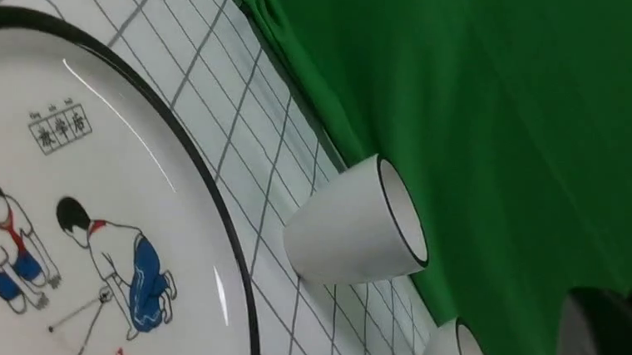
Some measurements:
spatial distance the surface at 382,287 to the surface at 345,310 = 112 mm
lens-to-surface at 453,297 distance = 771 mm
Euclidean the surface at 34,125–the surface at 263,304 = 177 mm
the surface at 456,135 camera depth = 684 mm
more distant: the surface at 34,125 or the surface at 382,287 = the surface at 382,287
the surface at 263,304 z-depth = 412 mm
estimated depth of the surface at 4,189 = 249 mm
